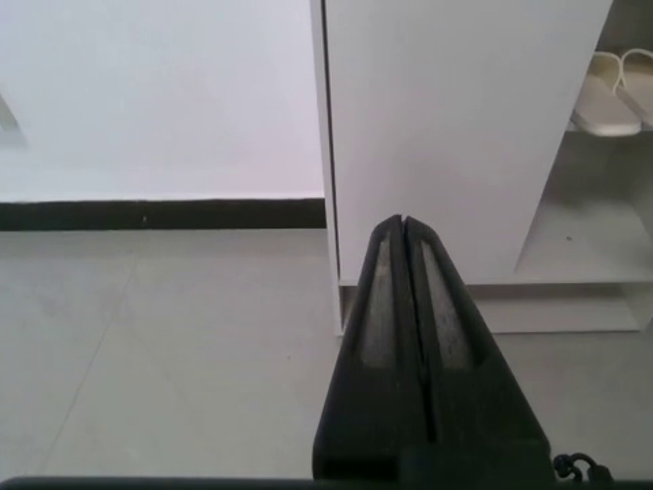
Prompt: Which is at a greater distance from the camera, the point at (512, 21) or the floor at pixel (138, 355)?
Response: the floor at pixel (138, 355)

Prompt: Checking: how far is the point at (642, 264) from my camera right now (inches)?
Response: 20.7 in

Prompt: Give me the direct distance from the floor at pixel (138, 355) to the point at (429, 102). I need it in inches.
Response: 20.1 in

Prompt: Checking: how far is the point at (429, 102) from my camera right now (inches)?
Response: 14.9 in

